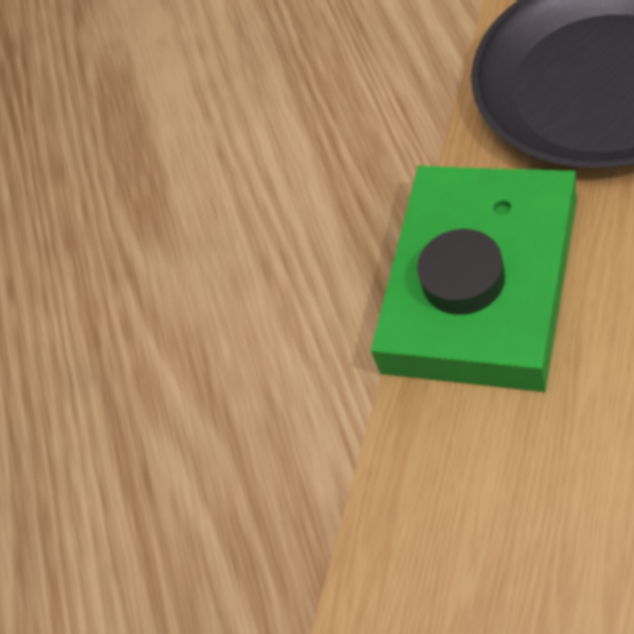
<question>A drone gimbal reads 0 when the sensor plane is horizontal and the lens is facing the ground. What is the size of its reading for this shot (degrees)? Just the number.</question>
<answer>35</answer>
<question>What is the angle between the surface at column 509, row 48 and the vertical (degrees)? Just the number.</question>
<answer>58</answer>
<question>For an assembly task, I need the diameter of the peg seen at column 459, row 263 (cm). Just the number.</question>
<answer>4.3</answer>
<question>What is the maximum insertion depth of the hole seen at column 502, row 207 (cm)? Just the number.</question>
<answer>0.5</answer>
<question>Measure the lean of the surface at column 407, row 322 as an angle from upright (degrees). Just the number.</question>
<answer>90</answer>
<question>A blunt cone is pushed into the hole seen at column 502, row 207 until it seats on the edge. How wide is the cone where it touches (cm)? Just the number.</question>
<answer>1.0</answer>
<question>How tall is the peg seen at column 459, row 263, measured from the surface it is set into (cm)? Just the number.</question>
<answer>1.5</answer>
